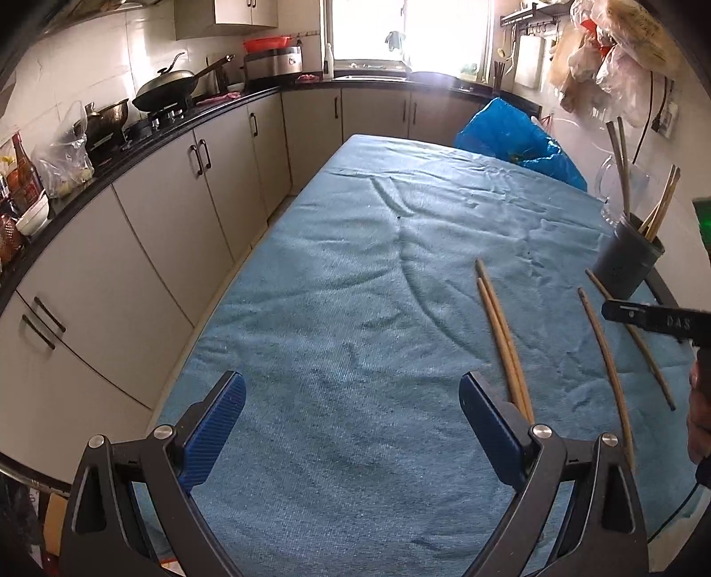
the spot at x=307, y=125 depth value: 133.9 cm
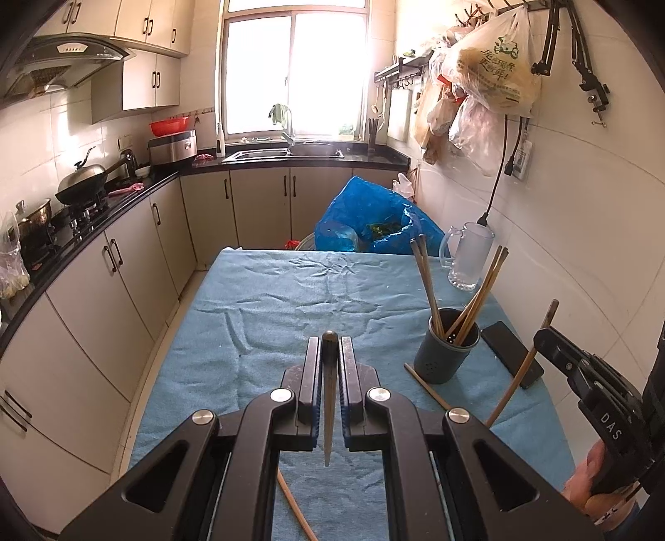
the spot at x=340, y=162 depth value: 137.4 cm
